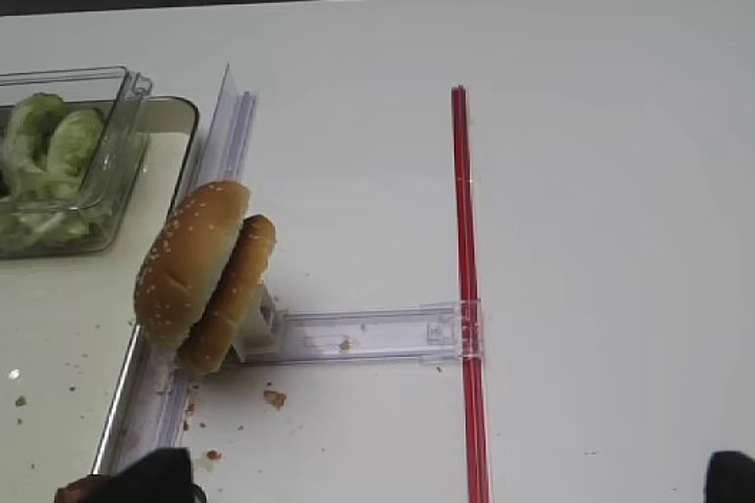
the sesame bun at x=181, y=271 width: 3.6 cm
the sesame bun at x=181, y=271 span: 8.5 cm
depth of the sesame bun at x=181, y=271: 31.8 cm
